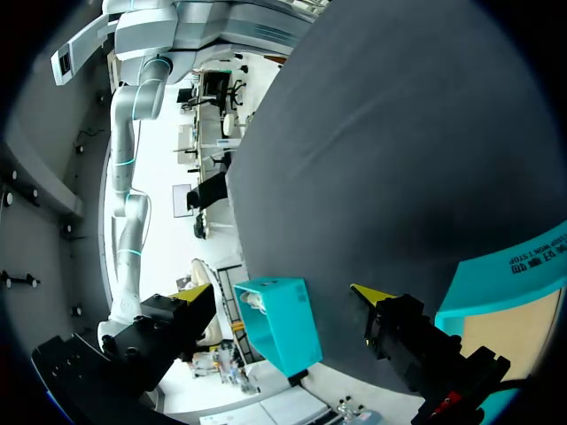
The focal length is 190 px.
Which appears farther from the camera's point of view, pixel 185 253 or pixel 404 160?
pixel 185 253

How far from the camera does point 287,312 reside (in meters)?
0.476

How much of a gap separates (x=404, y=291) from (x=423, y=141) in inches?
9.85

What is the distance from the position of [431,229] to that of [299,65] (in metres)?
0.523

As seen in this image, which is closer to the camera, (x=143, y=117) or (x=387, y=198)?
(x=387, y=198)

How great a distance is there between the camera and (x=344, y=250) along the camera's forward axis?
0.385 metres

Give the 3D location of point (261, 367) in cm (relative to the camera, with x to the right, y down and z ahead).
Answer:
(-30.9, 229.8, 216.2)

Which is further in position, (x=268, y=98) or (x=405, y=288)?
(x=268, y=98)

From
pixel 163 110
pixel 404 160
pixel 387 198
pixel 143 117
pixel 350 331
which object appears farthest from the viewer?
pixel 163 110

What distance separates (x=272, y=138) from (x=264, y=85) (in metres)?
2.307

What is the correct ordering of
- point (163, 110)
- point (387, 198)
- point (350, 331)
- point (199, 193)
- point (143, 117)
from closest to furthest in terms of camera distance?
point (387, 198)
point (350, 331)
point (143, 117)
point (199, 193)
point (163, 110)

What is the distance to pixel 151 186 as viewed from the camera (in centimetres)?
285.4

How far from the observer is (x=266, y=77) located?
7.036ft

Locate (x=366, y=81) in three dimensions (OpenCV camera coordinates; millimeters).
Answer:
(160, -257, 259)

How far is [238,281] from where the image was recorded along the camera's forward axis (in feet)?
10.424

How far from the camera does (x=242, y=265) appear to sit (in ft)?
10.603

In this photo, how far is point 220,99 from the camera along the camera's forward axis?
283.5 cm

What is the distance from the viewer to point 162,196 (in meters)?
2.925

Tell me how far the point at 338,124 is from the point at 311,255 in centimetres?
33.3

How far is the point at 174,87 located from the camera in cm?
352.5

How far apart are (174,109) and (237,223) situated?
14.006 ft

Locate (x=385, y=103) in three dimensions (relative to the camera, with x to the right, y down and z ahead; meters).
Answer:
(0.178, -0.196, 0.241)

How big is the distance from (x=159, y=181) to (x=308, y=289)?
139.44 inches
